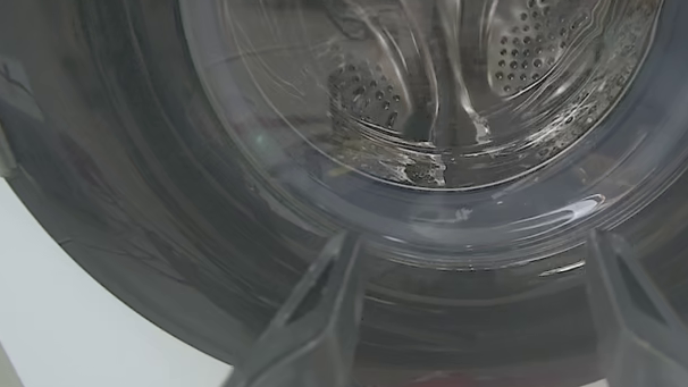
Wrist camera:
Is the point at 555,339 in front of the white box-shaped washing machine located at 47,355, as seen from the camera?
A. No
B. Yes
B.
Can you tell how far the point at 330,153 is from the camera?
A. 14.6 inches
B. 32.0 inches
A.
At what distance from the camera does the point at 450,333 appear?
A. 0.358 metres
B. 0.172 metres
A.
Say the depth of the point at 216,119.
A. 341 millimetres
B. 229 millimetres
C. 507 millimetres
A.
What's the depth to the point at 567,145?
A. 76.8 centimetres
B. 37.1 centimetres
B.
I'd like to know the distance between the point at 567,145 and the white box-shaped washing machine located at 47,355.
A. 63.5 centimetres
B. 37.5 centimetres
B.
